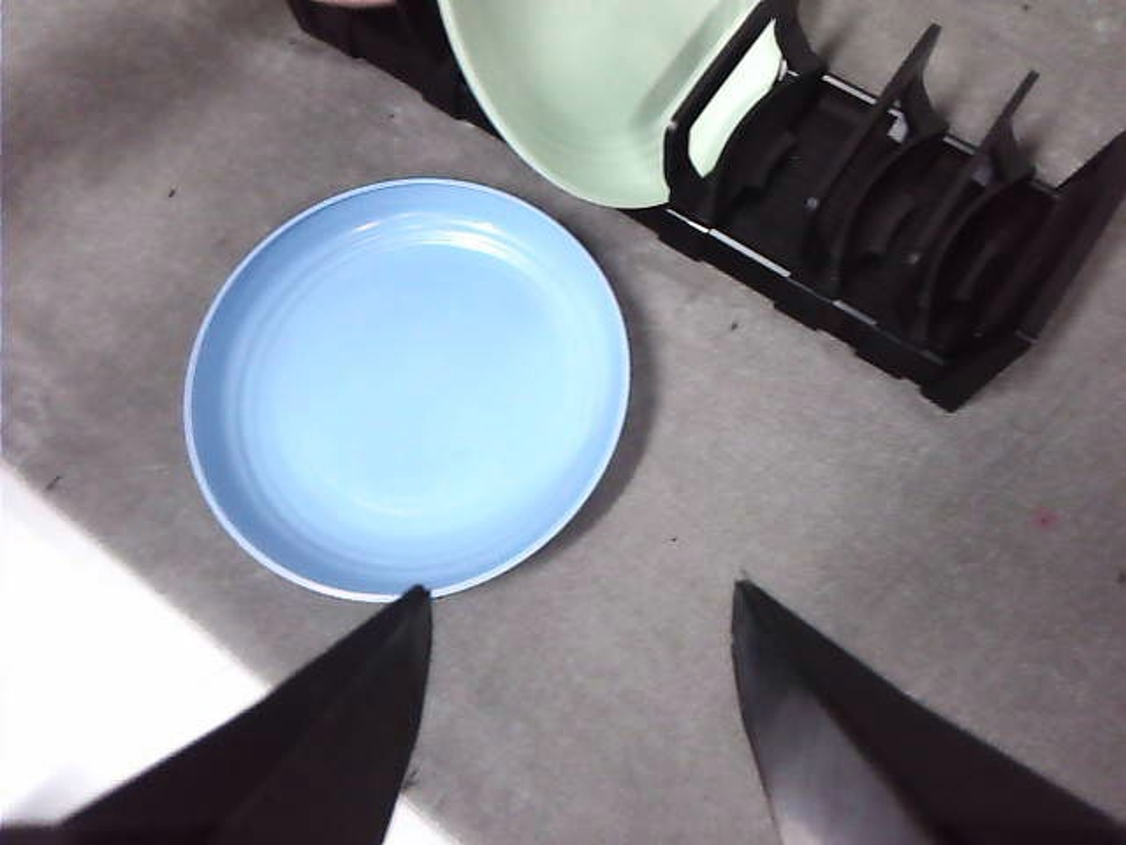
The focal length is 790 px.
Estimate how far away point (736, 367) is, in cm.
37.3
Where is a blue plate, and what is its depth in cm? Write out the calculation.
Location: (409, 388)
Endpoints: (185, 389), (627, 389)
Apparent size = 627 - 185 = 442 px
Actual size ≈ 19.7 cm
Distance from the camera = focal length × actual size / apparent size = 790 × 19.7 / 442 = 35.2 cm
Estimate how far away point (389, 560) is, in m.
0.345
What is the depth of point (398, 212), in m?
0.390
